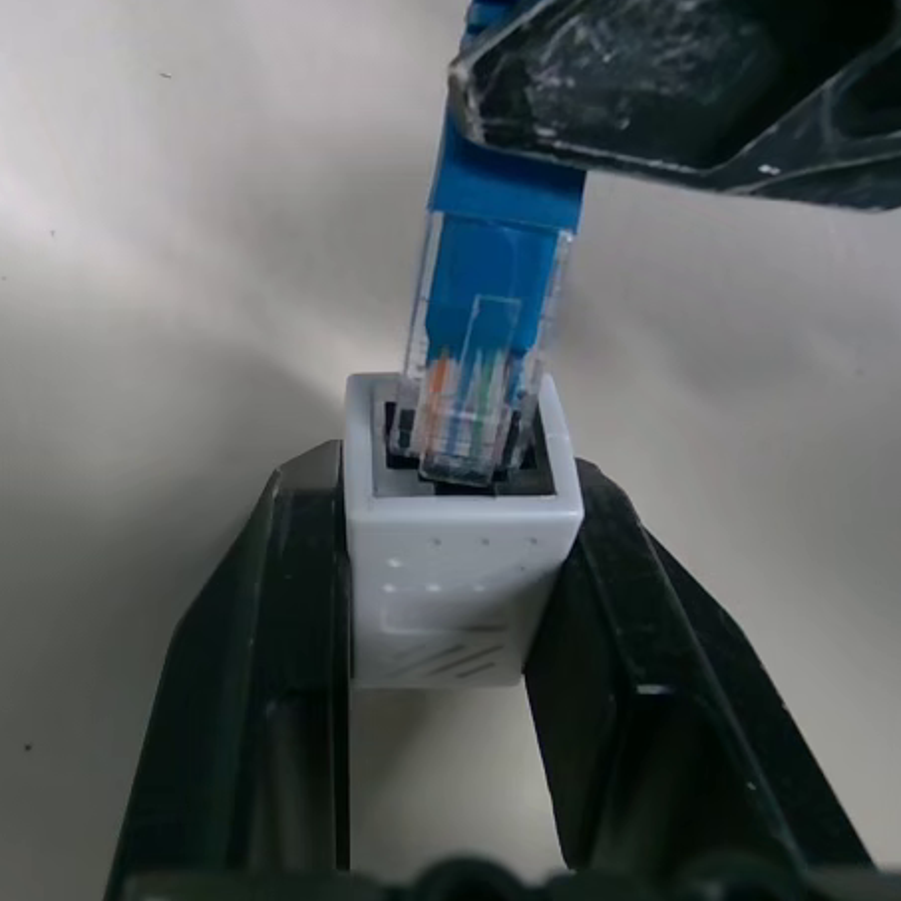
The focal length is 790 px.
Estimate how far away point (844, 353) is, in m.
0.140
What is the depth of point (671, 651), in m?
0.063
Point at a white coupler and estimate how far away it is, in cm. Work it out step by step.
Position in the image: (456, 541)
Endpoints: (347, 530), (577, 530)
Apparent span = 577 - 347 = 230 px
True span: about 2.1 cm
Depth = focal length * true span / apparent span = 790 * 2.1 / 230 = 7.2 cm
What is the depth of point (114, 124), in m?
0.120
